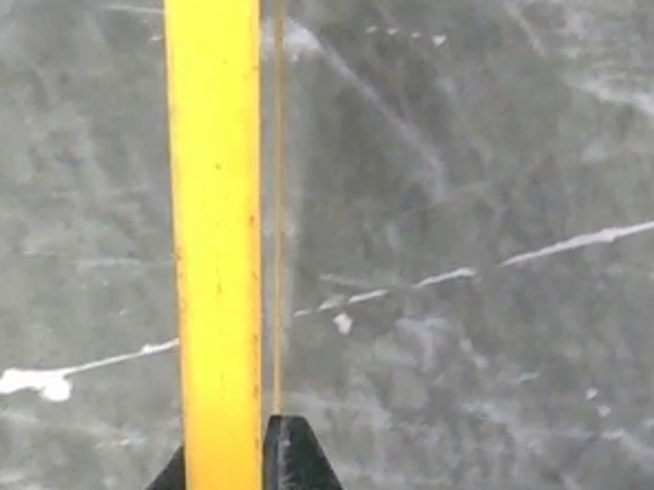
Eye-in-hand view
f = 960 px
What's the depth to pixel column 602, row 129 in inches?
Depth: 17.3 inches.
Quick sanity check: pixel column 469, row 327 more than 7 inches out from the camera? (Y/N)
Y
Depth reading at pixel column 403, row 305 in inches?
16.6 inches or so.
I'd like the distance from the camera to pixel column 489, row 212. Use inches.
16.9 inches.
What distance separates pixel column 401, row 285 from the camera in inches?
Its depth is about 16.6 inches.
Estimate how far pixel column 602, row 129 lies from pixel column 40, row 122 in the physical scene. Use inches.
About 9.6 inches, straight-line.
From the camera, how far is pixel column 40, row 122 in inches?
It's about 15.3 inches away.
